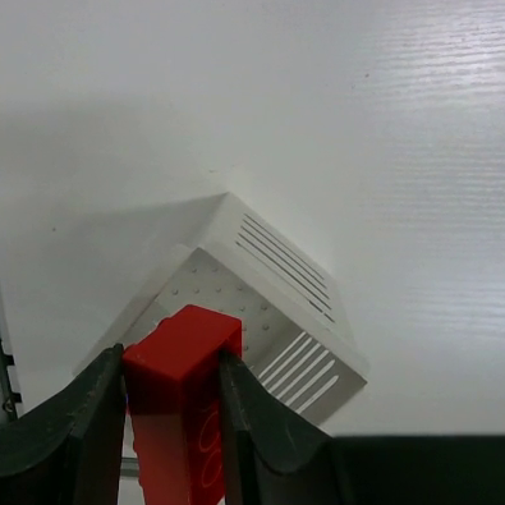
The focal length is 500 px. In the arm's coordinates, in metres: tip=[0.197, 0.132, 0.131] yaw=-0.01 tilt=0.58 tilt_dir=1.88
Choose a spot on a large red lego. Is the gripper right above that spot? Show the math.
Large red lego: pixel (171, 368)
Spot straight below the gripper: (172, 362)
Offset right in the image ≈ 0.004 m
Offset up in the image ≈ 0.007 m
Image right, in the arm's axes = (cos(yaw), sin(yaw)) = (cos(-0.01), sin(-0.01)) = (1.000, -0.010)
Image up, in the arm's axes = (-sin(yaw), cos(yaw)) = (0.010, 1.000)
Move = offset right × image right + offset up × image up = 0.004 × (1.000, -0.010) + 0.007 × (0.010, 1.000) = (0.004, 0.007) m
Goal = tip + move = (0.197, 0.132) + (0.004, 0.007) = (0.201, 0.139) m
Length of the move = √(0.004² + 0.007²) = 0.008 m
Lined up (within 0.02 m)? 0.008 < 0.02, so yes
